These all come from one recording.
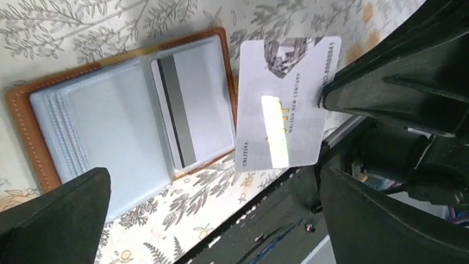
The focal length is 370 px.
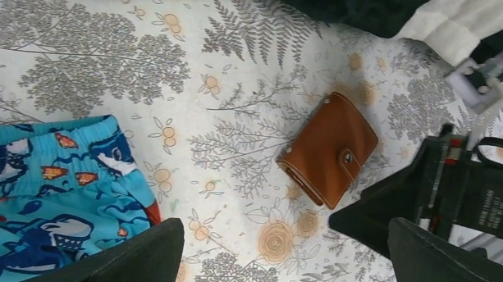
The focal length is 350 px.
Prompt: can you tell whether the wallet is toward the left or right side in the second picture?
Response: Right

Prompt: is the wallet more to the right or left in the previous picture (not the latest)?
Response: Left

